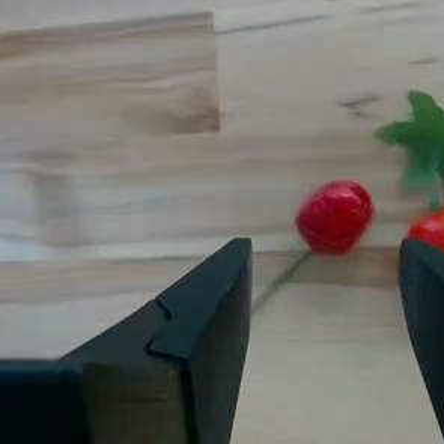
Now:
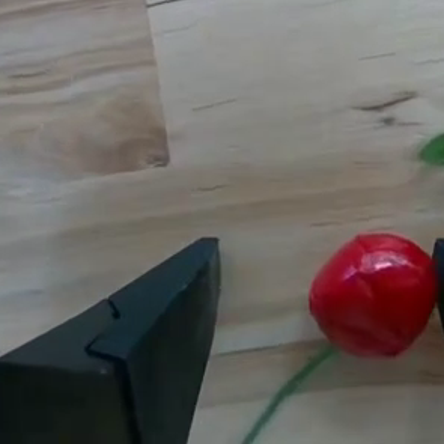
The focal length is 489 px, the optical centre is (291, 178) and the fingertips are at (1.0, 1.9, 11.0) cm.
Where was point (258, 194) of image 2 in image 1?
[274, 152]
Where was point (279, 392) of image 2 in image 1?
[274, 281]
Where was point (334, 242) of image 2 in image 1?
[316, 184]
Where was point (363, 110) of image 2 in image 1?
[343, 105]
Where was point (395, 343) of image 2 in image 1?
[344, 248]
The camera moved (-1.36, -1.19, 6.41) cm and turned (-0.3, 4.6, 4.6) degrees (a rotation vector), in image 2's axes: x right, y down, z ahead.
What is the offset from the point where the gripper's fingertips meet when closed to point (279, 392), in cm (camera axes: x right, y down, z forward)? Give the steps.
Same point in image 1: (274, 281)
Lens distortion: small
With the camera's turn undone = (274, 281) rotated by (0.3, -4.6, -4.6) degrees = (243, 281)
Disparity in y = 281 - 392 = -111 px
Pixels from centre = 281 - 178 = 103 px
Depth = (focal length * move down - pixels from centre * move ahead) / disparity = (489 * (-1.19) - 103 * 6.41) / (-111) = (-581.91 - 660.23) / (-111) = -1242.14 / (-111) = 11.2 cm
Right of the camera = (x - centre x) * depth / focal length = (279 - 291) * 11.2 / 489 = -0.3 cm
Down from the camera = (y - centre y) * depth / focal length = (392 - 178) * 11.2 / 489 = 4.9 cm
Offset = (right, down, depth) - fingertips = (-0.3, 4.9, 11.2) - (1.0, 1.9, 11.0) = (-1.3, 3.0, 0.2) cm
If I closed now, would that point be between the fingertips? no
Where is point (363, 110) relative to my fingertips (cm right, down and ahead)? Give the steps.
Same point in image 1: (343, 105)
Lens distortion: small
With the camera's turn undone = (343, 105) rotated by (0.3, -4.6, -4.6) degrees = (298, 100)
Disparity in x = 298 - 363 = -65 px
Pixels from centre = 298 - 291 = 7 px
Depth = (focal length * move right - pixels from centre * move ahead) / disparity = (489 * (-1.36) - 7 * 6.41) / (-65) = (-665.04 - 44.87) / (-65) = -709.91 / (-65) = 10.9 cm
Right of the camera = (x - centre x) * depth / focal length = (363 - 291) * 10.9 / 489 = 1.6 cm
Down from the camera = (y - centre y) * depth / focal length = (110 - 178) * 10.9 / 489 = -1.5 cm
Offset = (right, down, depth) - fingertips = (1.6, -1.5, 10.9) - (1.0, 1.9, 11.0) = (0.6, -3.4, -0.1) cm
If I closed now, would that point be between the fingertips? no
